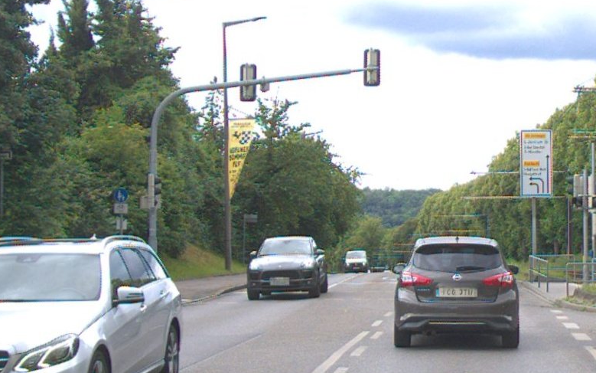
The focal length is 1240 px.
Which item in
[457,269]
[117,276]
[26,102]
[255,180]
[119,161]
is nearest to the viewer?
[117,276]

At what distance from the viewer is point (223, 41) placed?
57831mm

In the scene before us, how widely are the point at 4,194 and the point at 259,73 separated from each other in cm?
732

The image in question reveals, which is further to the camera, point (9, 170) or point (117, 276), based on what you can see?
point (9, 170)

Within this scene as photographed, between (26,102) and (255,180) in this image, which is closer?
(26,102)

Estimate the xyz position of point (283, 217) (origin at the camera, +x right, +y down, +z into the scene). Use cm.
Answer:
(-84, 182, 7598)

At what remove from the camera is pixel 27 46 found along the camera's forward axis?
1326 inches

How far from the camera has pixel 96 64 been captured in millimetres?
53770

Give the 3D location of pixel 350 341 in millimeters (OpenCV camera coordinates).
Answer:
(766, 2186, 18384)

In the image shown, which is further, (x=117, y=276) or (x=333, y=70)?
(x=333, y=70)

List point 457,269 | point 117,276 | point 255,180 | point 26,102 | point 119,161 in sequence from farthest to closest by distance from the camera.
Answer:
point 255,180, point 119,161, point 26,102, point 457,269, point 117,276

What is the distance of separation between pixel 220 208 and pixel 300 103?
987 centimetres

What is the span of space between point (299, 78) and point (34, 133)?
6.85 meters

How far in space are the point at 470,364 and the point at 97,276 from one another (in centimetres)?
467

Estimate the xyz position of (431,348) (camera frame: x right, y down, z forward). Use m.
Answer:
(1.82, 2.11, 16.84)

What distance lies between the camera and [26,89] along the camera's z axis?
34258 millimetres

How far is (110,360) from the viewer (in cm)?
1042

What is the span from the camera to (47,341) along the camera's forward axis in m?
10.1

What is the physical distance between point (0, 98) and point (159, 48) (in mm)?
31424

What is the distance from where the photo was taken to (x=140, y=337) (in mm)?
11341

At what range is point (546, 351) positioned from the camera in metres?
16.5

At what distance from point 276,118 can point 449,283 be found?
57203 mm

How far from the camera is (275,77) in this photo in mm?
33520
